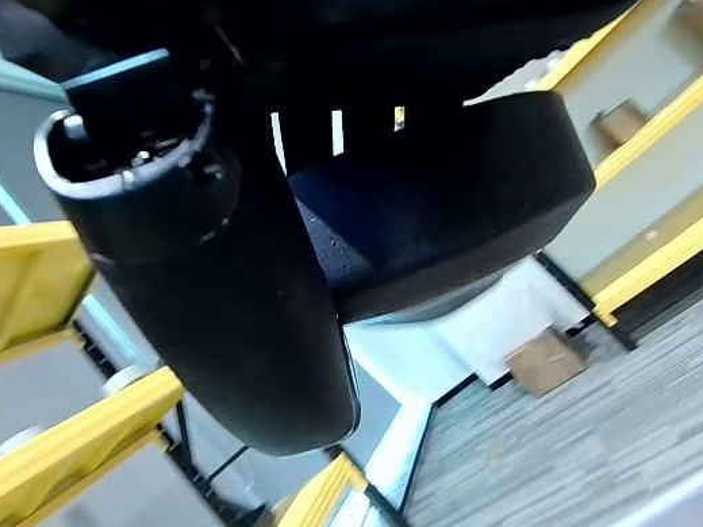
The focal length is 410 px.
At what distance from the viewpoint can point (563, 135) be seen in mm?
85

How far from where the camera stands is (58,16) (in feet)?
0.15

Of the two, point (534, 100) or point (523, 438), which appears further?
point (523, 438)

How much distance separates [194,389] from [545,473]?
1587mm

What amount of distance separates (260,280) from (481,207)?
4.8 cm

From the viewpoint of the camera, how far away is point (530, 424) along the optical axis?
166.5cm

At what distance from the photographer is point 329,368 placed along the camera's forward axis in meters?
0.08

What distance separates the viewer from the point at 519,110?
3.30 inches

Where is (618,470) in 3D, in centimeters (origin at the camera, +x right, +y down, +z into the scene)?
(72.2, 56.4, 114.7)

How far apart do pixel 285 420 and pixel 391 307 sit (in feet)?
0.11

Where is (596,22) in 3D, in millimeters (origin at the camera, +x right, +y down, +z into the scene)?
(32, -32, 55)

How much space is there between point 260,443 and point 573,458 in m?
1.53

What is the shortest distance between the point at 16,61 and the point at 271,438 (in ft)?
0.26

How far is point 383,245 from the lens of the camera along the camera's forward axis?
8.7 cm

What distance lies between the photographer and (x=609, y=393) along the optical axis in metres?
1.46

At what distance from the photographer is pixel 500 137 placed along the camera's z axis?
0.08 meters

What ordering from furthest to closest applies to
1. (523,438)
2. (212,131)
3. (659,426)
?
(523,438) > (659,426) > (212,131)

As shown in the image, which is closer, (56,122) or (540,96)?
(56,122)

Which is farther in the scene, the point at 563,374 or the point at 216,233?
the point at 563,374

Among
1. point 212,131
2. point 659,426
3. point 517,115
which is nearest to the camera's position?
point 212,131

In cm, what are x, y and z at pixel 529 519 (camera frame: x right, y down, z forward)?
(52.2, 75.8, 123.8)

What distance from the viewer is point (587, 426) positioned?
140.3 centimetres

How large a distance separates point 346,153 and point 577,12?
0.163 ft
